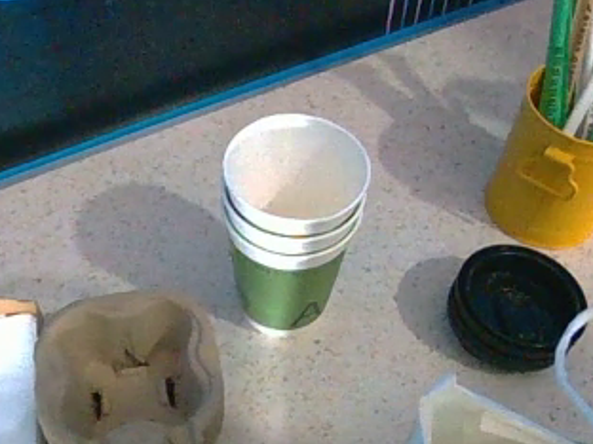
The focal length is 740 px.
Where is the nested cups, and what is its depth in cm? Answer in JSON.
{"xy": [293, 247], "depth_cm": 43.2}
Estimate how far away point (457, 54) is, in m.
0.736
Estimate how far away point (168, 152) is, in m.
0.648
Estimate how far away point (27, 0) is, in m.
0.552
